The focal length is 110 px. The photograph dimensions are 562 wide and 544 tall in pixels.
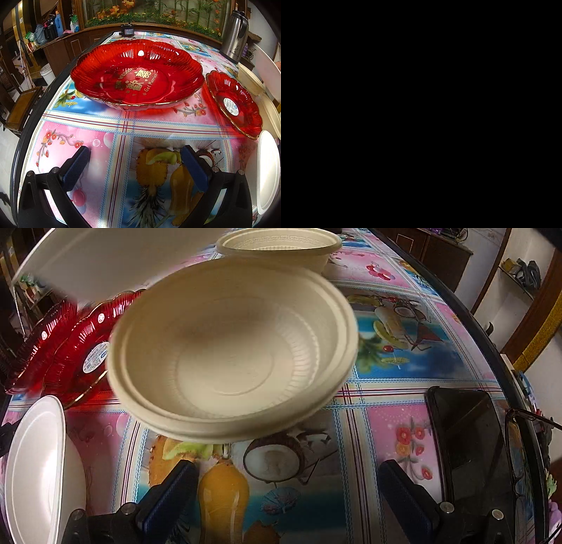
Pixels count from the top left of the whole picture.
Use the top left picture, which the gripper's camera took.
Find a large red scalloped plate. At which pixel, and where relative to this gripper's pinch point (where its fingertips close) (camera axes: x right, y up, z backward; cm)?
(137, 75), offset (0.4, 10.8, -6.0)

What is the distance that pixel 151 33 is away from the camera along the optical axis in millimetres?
418

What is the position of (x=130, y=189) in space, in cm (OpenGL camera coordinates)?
(-0.5, -7.3, -8.8)

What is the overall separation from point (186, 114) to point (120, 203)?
13.8 cm

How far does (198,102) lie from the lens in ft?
0.51

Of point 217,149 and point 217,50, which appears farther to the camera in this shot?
point 217,50

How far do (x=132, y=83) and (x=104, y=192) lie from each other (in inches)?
6.33

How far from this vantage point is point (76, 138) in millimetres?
120

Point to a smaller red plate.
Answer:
[235,105]

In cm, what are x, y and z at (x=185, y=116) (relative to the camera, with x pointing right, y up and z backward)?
(7.0, -0.2, -13.9)

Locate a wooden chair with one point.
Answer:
(21, 109)

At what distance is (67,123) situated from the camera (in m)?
0.13

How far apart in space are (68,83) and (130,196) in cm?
22.1

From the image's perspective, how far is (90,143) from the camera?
4.61 inches

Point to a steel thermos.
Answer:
(233, 36)

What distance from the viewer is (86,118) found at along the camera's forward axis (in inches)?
5.43

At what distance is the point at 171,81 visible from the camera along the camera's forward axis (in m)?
0.18

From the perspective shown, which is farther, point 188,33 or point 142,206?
point 188,33

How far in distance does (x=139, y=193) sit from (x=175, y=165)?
0.158 ft

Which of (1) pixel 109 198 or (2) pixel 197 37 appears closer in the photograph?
(1) pixel 109 198

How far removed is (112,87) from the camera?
0.559 ft
